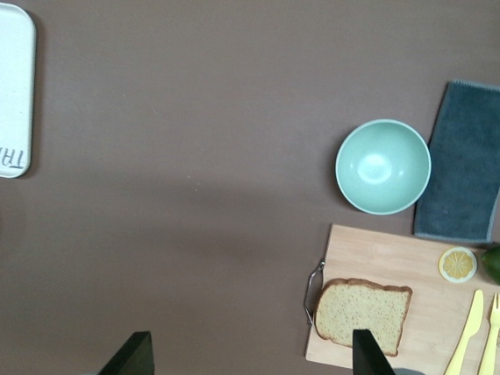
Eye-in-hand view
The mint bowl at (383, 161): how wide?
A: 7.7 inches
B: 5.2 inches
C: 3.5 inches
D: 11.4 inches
B

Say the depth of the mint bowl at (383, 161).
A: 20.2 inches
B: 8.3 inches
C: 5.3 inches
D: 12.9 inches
A

